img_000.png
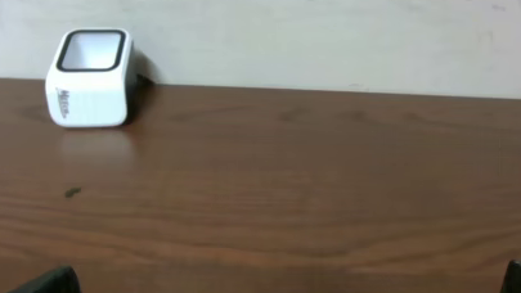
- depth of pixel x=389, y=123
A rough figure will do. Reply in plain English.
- It's 527 mm away.
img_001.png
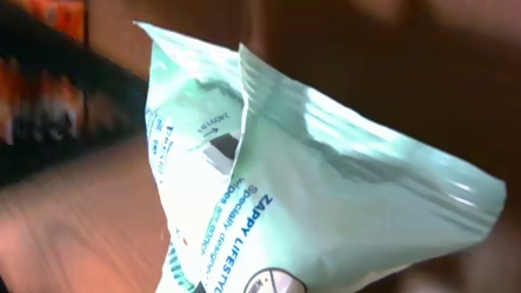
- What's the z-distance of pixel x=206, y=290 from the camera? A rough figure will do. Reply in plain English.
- Roughly 74 mm.
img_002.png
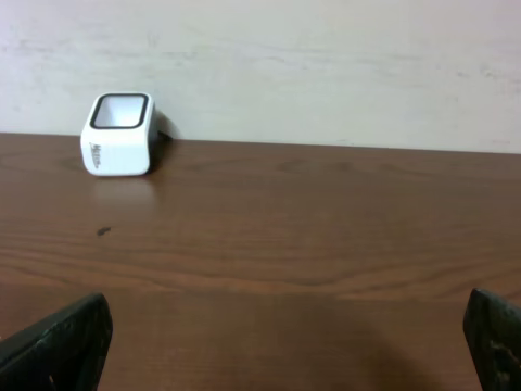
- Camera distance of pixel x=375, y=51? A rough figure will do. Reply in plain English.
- Roughly 522 mm.
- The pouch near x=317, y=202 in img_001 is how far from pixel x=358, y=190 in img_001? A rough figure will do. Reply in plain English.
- They're about 9 mm apart.
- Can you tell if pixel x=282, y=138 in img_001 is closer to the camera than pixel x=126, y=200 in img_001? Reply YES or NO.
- YES
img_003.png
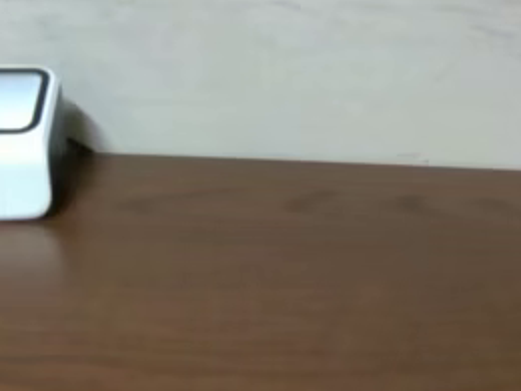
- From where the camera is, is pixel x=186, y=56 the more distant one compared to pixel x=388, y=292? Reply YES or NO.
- YES
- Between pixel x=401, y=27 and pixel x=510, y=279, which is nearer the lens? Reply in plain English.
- It looks like pixel x=510, y=279 is nearer.
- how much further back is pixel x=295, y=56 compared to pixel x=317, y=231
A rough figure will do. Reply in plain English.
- Looks like 79 mm.
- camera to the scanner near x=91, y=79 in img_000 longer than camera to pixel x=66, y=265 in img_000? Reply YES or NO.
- YES
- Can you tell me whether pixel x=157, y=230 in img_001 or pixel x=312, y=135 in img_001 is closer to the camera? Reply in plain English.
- Going with pixel x=312, y=135 in img_001.
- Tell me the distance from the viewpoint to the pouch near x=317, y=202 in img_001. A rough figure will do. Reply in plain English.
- Approximately 76 mm.
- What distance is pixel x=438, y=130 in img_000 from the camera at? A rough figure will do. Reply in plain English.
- Looks like 511 mm.
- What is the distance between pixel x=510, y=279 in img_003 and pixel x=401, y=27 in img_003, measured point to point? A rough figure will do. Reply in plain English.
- ~239 mm
